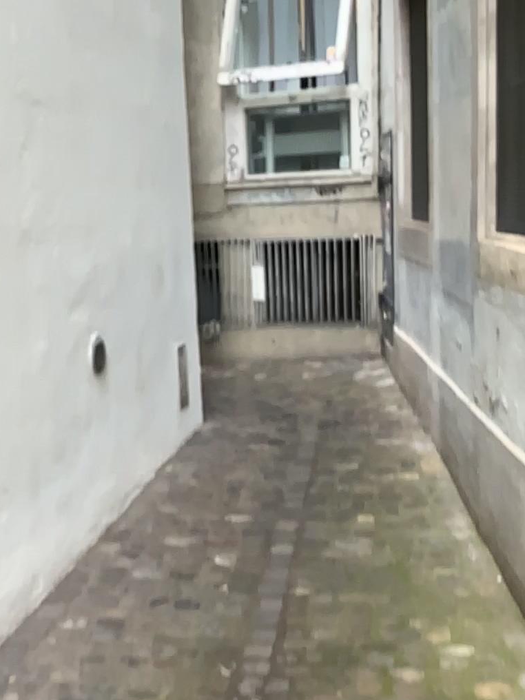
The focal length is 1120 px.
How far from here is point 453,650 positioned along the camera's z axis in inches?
126

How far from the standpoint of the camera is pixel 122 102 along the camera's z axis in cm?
464

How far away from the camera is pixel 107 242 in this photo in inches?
173

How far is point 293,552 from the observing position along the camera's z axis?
157 inches

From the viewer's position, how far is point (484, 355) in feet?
12.9

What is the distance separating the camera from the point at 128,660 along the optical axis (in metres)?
3.21

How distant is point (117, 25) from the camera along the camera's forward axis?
4.58 m

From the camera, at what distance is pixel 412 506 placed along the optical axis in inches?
173

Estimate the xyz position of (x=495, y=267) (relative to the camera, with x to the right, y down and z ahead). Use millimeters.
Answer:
(728, -256, 3557)

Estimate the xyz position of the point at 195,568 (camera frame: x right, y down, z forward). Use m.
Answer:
(-0.24, 0.76, 3.88)

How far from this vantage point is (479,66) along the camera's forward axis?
398cm

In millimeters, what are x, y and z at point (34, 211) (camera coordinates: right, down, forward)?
(-752, -459, 3671)
